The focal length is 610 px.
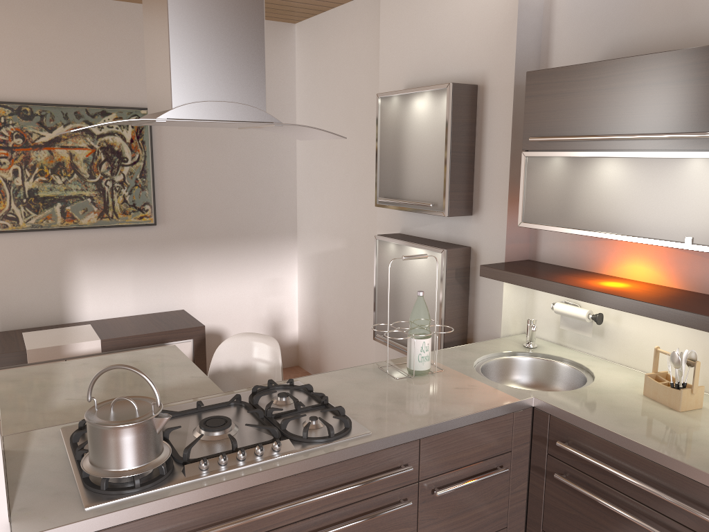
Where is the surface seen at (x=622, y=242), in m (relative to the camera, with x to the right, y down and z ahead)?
(1.05, -0.09, 2.41)

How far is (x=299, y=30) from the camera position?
459 centimetres

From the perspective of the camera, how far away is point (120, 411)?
156cm

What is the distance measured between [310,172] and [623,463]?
3279mm

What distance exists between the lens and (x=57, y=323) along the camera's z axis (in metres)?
4.10

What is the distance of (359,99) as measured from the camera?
3959 millimetres

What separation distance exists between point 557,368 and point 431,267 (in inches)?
29.8

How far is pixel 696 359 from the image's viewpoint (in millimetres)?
2011

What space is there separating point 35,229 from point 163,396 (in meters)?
2.07

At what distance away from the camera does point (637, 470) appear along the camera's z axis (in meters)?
1.80

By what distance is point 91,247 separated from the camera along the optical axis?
4.13 meters

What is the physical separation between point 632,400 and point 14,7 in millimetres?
3953

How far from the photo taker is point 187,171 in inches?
173

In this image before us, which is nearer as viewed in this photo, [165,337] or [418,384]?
[418,384]

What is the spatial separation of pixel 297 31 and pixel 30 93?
1908mm

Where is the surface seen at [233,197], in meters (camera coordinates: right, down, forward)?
(-0.90, -0.52, 4.60)

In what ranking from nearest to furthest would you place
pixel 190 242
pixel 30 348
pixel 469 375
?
pixel 469 375 → pixel 30 348 → pixel 190 242

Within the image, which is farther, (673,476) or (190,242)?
(190,242)

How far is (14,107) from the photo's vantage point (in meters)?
3.77

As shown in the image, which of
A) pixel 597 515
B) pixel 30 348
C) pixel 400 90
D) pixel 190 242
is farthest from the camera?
pixel 190 242

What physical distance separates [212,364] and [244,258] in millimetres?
1734

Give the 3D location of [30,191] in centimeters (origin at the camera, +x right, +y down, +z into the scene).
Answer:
(-205, -47, 388)

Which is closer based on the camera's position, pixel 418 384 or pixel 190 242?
pixel 418 384
